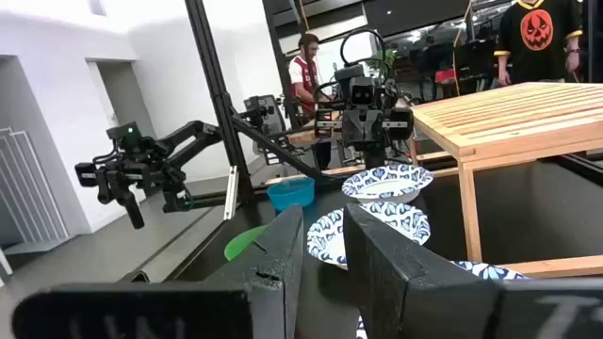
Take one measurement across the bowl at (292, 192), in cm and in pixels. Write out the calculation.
Actual span: about 10.4 cm
Edges: (270, 198), (313, 190)
Apparent span = sqrt((313 - 270)^2 + (198 - 190)^2) = 44 px
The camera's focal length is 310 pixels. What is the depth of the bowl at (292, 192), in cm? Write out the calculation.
Distance = focal length * actual span / apparent span = 310 * 10.4 / 44 = 73.3 cm
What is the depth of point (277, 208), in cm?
72.7
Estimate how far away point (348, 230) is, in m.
0.097
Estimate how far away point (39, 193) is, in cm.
325.3
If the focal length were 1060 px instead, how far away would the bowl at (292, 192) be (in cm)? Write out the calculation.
Distance = focal length * actual span / apparent span = 1060 * 10.4 / 44 = 250.5 cm
